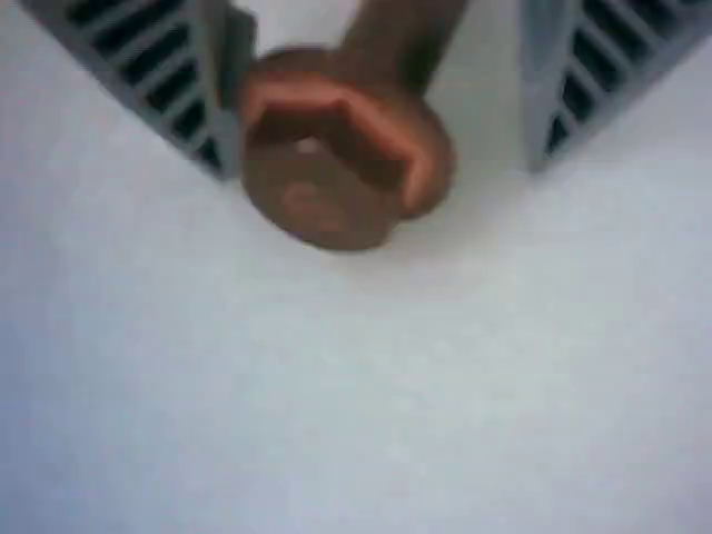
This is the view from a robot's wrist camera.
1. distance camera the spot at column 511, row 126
112mm
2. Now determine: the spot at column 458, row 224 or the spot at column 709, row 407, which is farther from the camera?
The spot at column 709, row 407
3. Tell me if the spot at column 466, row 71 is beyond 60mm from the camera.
Yes
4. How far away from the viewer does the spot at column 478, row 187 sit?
117mm
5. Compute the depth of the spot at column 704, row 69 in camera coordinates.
115mm
